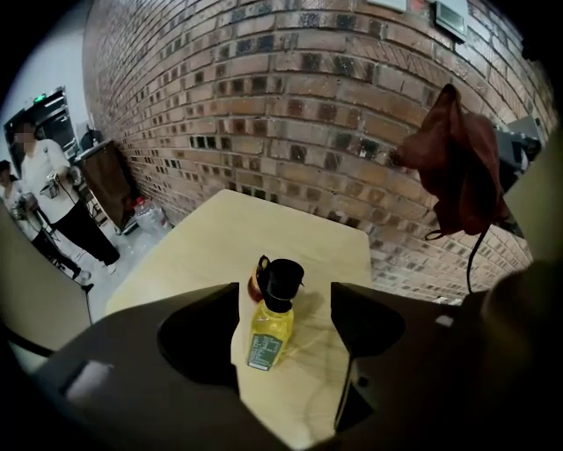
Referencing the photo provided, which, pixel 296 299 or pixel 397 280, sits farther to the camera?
pixel 397 280

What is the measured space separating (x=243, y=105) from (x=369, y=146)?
0.365 m

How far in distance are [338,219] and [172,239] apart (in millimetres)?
553

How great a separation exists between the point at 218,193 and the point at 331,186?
443 millimetres

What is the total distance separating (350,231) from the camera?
430mm

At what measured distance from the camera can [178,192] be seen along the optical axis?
0.747 meters

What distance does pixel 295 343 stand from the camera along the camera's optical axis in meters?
0.201

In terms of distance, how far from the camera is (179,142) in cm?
46.5

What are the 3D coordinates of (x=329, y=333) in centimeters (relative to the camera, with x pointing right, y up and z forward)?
(9.3, -22.7, 21.4)

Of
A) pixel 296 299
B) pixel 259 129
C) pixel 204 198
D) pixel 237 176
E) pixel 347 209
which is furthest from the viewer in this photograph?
pixel 204 198

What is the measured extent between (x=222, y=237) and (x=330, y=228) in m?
0.344

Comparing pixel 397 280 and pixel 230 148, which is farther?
pixel 397 280

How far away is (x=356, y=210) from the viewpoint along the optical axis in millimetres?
402

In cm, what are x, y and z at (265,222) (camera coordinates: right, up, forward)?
(-6.0, -0.2, 42.6)

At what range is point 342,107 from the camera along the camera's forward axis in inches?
9.34

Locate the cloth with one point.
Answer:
(456, 167)

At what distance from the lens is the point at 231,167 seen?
470 mm

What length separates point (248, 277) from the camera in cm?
29.3
